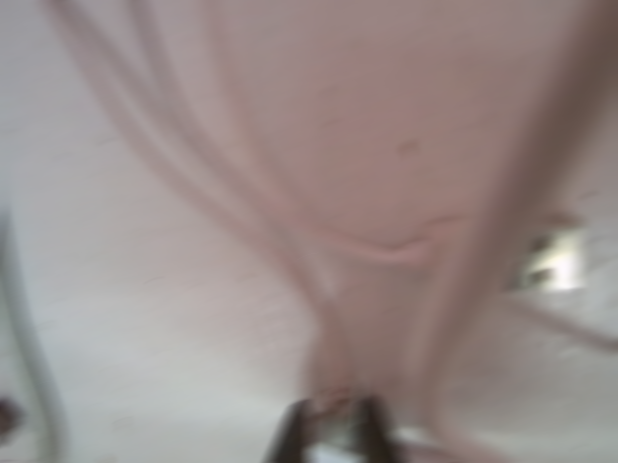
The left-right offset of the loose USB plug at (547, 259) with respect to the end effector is 4.0 centimeters right.
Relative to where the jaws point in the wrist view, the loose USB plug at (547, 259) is 5.2 centimeters up.
